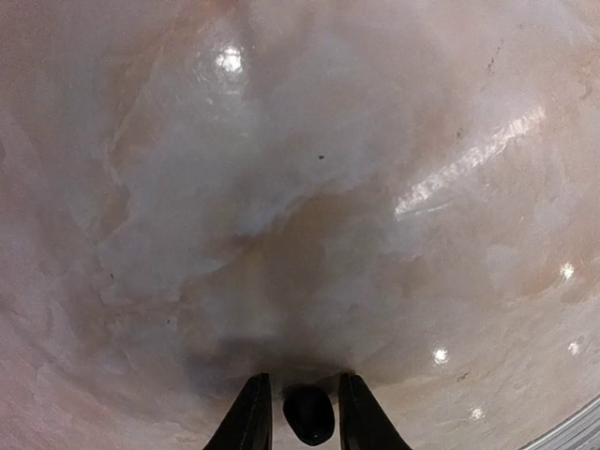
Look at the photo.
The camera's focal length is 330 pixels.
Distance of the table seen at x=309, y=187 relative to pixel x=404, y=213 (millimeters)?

~22 mm

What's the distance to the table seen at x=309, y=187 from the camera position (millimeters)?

69 mm or so.

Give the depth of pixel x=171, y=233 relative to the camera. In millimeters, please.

Depth: 73 mm.

